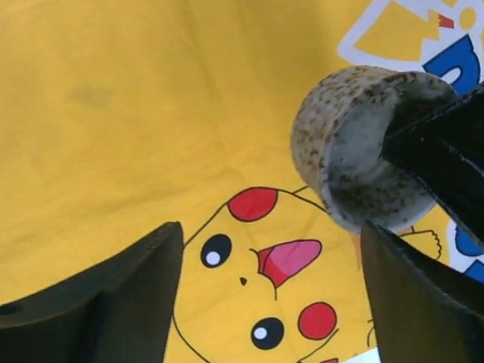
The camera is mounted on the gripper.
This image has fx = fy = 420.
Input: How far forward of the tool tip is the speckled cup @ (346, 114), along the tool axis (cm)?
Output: About 3.8 centimeters.
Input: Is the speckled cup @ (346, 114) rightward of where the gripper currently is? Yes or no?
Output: Yes.
